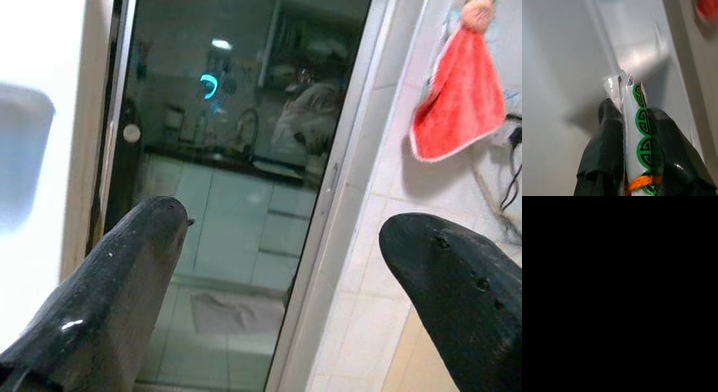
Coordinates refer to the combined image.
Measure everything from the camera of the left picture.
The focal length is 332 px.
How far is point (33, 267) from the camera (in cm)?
28.7
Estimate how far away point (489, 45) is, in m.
0.72
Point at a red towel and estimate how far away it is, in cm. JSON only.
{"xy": [460, 89], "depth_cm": 69.6}
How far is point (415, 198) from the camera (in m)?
0.83
